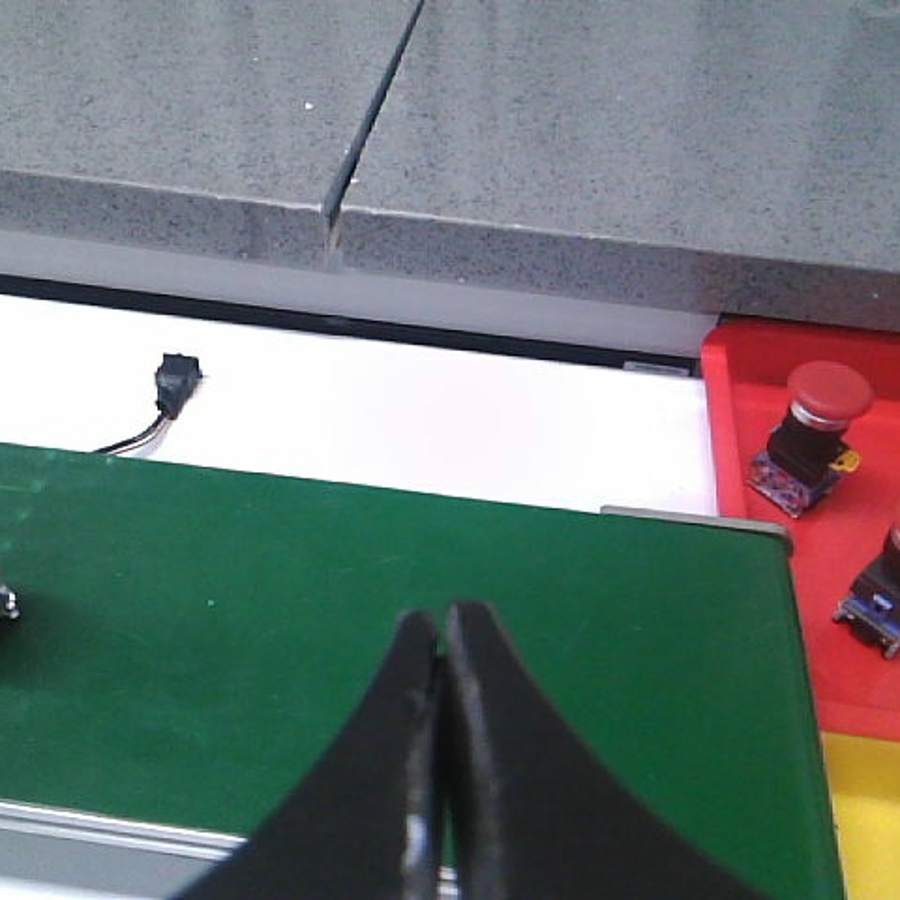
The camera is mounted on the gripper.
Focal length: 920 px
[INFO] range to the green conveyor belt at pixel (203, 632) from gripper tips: 243 millimetres.
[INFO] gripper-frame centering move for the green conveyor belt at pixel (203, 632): Left: 90 millimetres; down: 118 millimetres.
